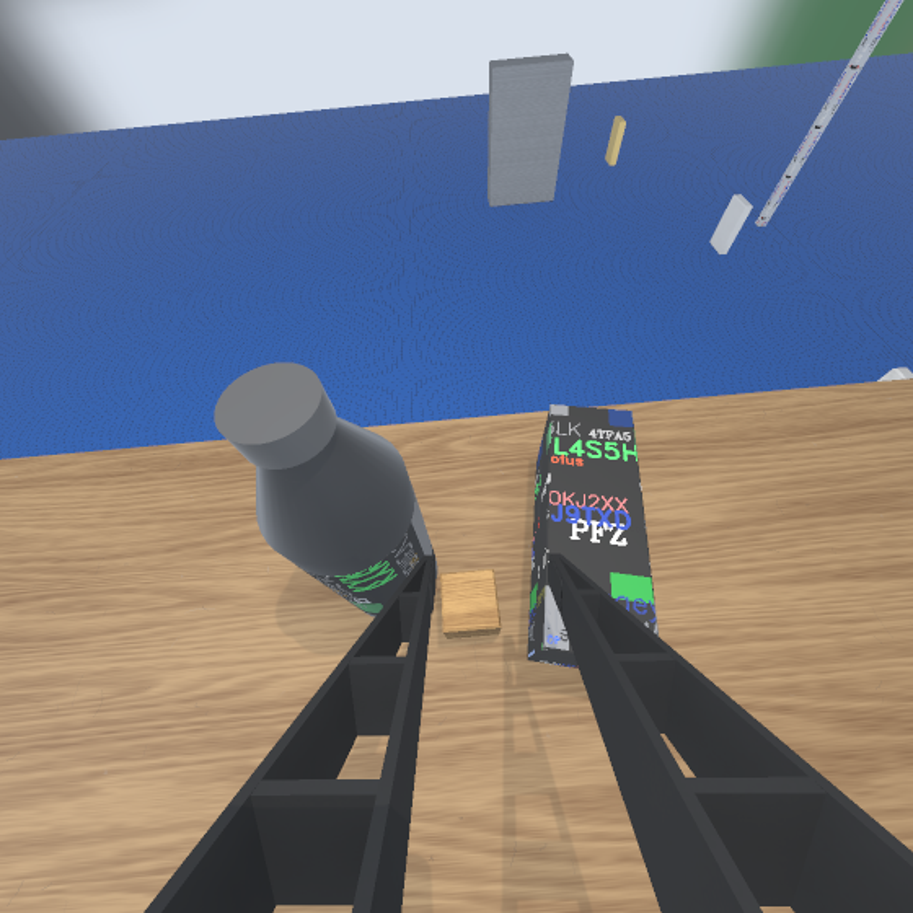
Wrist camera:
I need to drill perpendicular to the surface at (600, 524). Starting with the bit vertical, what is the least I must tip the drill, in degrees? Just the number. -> 0
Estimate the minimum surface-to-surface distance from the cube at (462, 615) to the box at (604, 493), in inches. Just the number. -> 0.7
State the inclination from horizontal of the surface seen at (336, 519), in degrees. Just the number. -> 64
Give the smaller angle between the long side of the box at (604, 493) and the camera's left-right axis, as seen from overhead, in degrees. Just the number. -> 81
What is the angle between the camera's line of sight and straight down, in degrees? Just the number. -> 32
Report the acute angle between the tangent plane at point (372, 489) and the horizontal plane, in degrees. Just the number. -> 64
